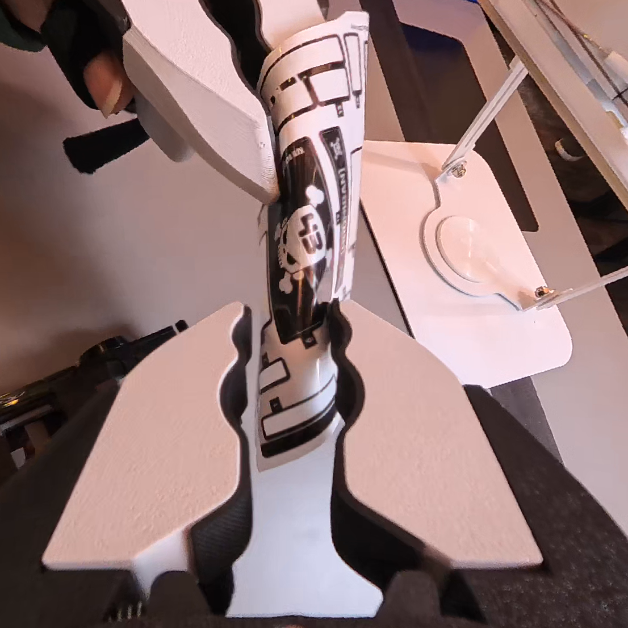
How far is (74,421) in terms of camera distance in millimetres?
83

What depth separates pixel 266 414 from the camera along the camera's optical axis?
5.25 inches

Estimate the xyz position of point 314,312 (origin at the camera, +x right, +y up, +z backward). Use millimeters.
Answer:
(0, 0, -130)

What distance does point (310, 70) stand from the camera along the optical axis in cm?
12.4

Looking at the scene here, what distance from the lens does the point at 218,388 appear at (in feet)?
0.303

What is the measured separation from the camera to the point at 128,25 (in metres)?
0.119

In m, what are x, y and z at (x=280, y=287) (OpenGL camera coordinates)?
(-0.010, 0.007, -0.131)

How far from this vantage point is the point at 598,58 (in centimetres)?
22.8

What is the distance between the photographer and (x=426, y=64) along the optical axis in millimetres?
500

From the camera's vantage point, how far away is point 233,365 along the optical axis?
0.324 feet

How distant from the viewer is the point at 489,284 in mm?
388

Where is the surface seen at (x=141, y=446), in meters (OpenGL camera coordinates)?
(-0.031, -0.024, -0.078)
